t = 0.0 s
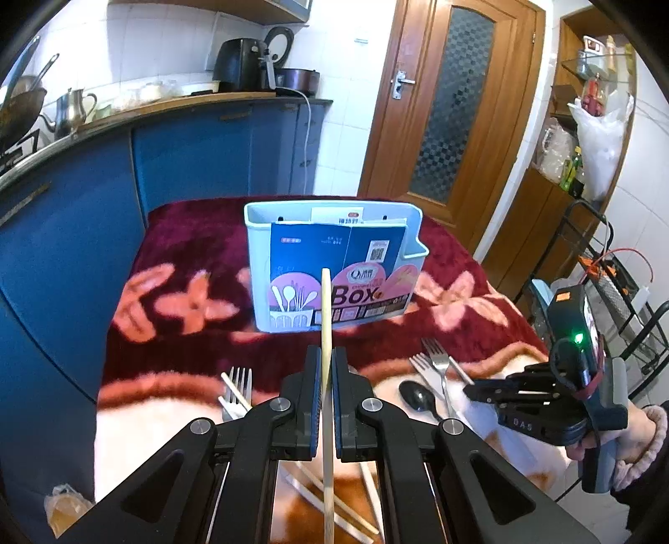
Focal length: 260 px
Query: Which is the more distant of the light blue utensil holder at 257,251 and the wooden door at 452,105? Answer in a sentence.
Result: Depth comparison of the light blue utensil holder at 257,251 and the wooden door at 452,105: the farther is the wooden door.
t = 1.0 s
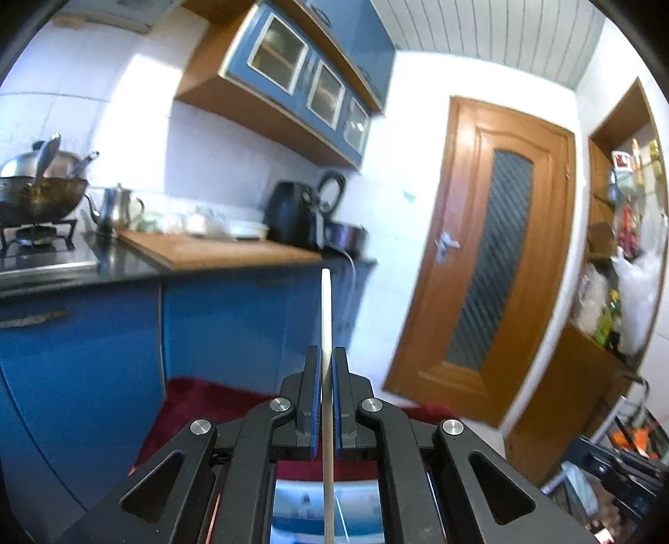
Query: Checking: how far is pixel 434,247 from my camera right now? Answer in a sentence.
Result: As far as I can tell, pixel 434,247 is 52.4 in from the camera.
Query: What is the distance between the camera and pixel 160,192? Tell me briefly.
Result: From the lens, pixel 160,192 is about 30.3 in away.
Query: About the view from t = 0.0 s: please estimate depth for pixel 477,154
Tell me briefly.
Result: Pixel 477,154 is at a depth of 45.6 in.
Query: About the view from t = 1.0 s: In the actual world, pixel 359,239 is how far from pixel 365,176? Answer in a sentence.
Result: Taking depth into account, pixel 359,239 and pixel 365,176 are 17.4 in apart.
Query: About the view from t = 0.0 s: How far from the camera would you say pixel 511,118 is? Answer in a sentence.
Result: From where the picture was taken, pixel 511,118 is about 36.8 in away.
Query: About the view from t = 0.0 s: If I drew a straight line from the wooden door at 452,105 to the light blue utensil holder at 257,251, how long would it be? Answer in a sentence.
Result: The distance separating the wooden door at 452,105 and the light blue utensil holder at 257,251 is roughly 57.7 in.
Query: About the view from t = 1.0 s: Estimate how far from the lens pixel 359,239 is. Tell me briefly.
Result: Looking through the camera, pixel 359,239 is about 54.2 in away.
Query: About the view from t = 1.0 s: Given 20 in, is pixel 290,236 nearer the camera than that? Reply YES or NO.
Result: NO
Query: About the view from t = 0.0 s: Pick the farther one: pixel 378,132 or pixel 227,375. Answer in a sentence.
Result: Of pixel 378,132 and pixel 227,375, the one sitting further away is pixel 378,132.
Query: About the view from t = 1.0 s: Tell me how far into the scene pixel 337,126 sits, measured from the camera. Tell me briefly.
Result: Pixel 337,126 is at a depth of 43.1 in.
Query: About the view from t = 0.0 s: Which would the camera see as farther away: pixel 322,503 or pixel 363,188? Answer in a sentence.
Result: Of pixel 322,503 and pixel 363,188, the camera is farther from pixel 363,188.
